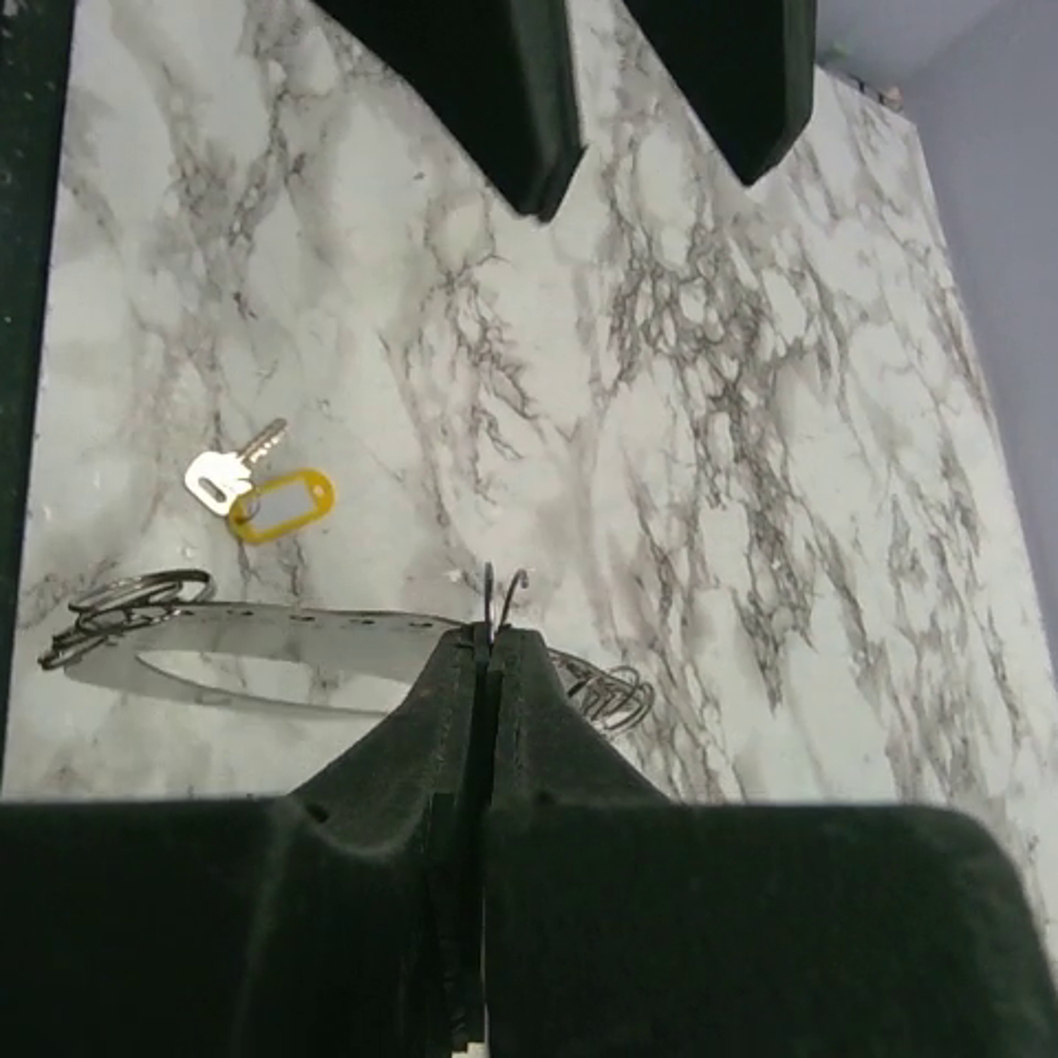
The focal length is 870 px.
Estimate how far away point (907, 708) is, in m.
0.56
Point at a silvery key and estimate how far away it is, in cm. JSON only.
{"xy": [225, 468], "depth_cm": 35.6}
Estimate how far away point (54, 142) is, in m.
0.37
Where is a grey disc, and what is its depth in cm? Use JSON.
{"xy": [243, 651], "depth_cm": 33.9}
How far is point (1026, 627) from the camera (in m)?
0.67
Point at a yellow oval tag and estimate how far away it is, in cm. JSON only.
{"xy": [281, 503], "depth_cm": 36.4}
